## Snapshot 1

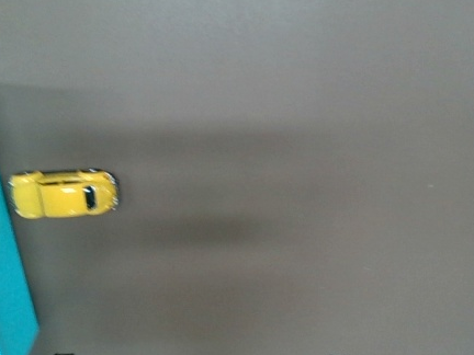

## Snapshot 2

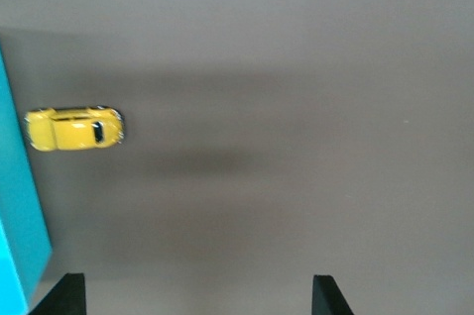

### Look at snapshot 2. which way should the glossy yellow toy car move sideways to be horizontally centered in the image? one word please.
Right.

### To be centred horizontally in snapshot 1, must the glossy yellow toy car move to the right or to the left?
Right.

